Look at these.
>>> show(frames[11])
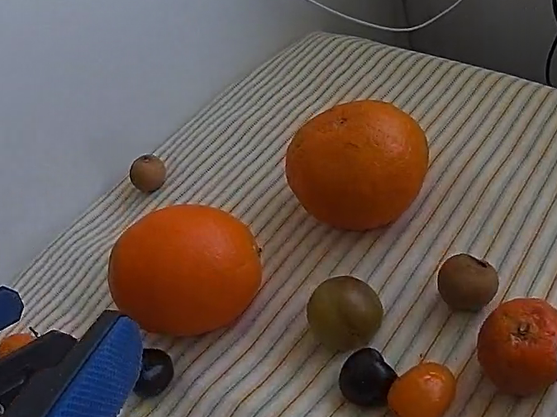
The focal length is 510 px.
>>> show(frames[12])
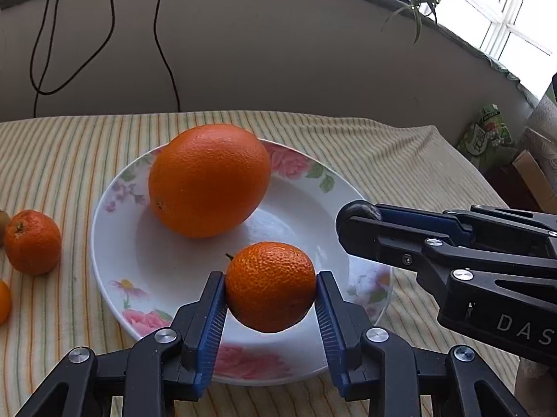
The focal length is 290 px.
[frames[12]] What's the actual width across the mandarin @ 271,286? I'd estimate 3.5 centimeters.
